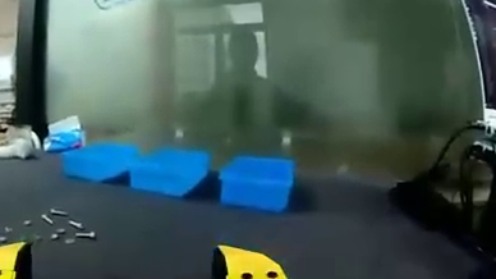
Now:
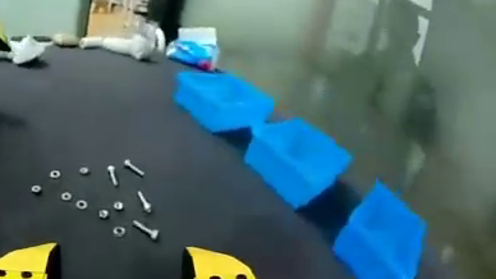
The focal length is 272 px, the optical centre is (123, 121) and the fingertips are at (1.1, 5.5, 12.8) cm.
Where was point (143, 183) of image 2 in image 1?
[70, 217]
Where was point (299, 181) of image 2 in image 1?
[178, 179]
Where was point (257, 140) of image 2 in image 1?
[136, 172]
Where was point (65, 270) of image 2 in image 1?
[35, 272]
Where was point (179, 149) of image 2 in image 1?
[83, 196]
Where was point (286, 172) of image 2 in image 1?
[166, 178]
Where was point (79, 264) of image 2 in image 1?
[44, 271]
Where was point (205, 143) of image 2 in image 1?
[99, 190]
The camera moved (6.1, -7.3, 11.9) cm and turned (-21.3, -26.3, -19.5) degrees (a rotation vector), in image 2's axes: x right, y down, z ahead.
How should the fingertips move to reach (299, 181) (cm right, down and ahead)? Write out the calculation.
Same point in image 1: (178, 179)
Lens distortion: too large to triangulate
Estimated depth ≈ 26.8 cm
Right of the camera ≈ 20.9 cm
Down from the camera ≈ 7.1 cm
From the fingertips = (right, down, depth) - fingertips = (20.9, 7.1, 26.8) - (1.1, 5.5, 12.8) = (19.8, 1.6, 14.0) cm
Between the fingers? no
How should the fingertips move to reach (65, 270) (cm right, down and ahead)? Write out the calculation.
Same point in image 1: (35, 272)
Lens distortion: noticeable, but triangulation still works here
With the camera's turn undone = (35, 272) rotated by (21.3, 26.3, 19.5) degrees = (142, 142)
Disparity in y = 142 - 270 = -128 px
Pixels from centre = 142 - 121 = 21 px
Depth = (focal length × move down - pixels from centre × move ahead) / disparity = (272 × (-7.3) - 21 × 11.9) / (-128) = (-1985.6 - 249.9) / (-128) = -2235.5 / (-128) = 17.5 cm
Right of the camera ≈ -4.3 cm
Down from the camera ≈ 11.0 cm
From the fingertips = (right, down, depth) - fingertips = (-4.3, 11.0, 17.5) - (1.1, 5.5, 12.8) = (-5.4, 5.5, 4.7) cm
Between the fingers? no
